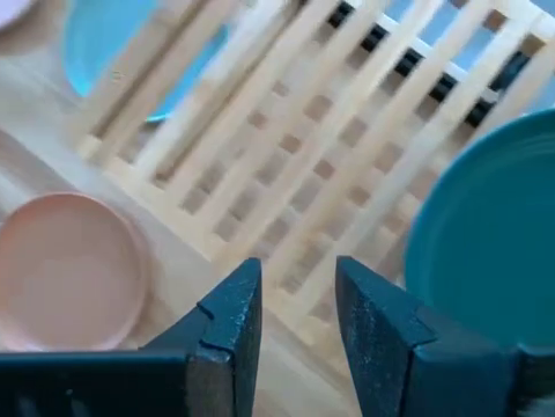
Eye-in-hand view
- Which one is less deep in the scene, pixel (x=397, y=182) or pixel (x=63, y=176)? Tell me briefly.
- It's pixel (x=397, y=182).
- How far into the scene is pixel (x=16, y=34), counting from the camera? Tell me briefly.
- 43.2 cm from the camera.
- Please tell me the depth of pixel (x=379, y=140) as seen from the camera. Tell me briefly.
- Pixel (x=379, y=140) sits about 24.0 cm away.
- For pixel (x=97, y=127) and pixel (x=209, y=316), whose distance to the camera is larger? Tell me briefly.
- Probably pixel (x=97, y=127).
- What is the depth value of pixel (x=498, y=260)? Tell me briefly.
- About 21.9 cm from the camera.
- Give an estimate of the distance between pixel (x=379, y=140) and pixel (x=63, y=176). Tell me briefly.
- I get 35.8 cm.
